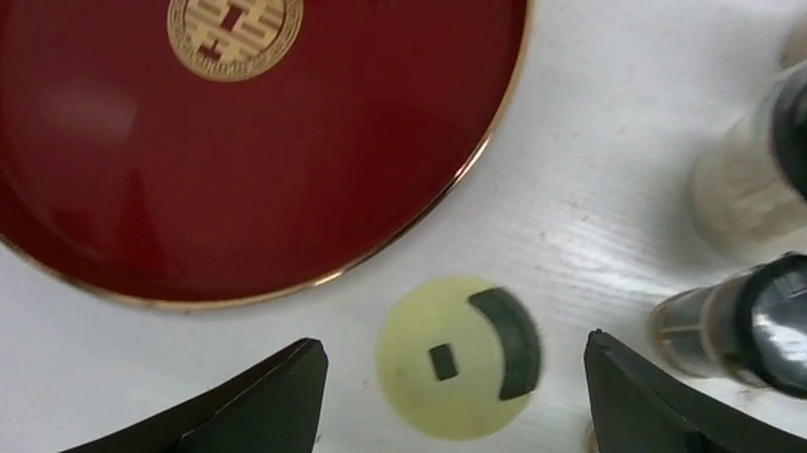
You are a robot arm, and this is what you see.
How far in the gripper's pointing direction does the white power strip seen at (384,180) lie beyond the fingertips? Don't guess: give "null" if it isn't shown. null
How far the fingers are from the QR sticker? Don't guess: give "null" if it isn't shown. null
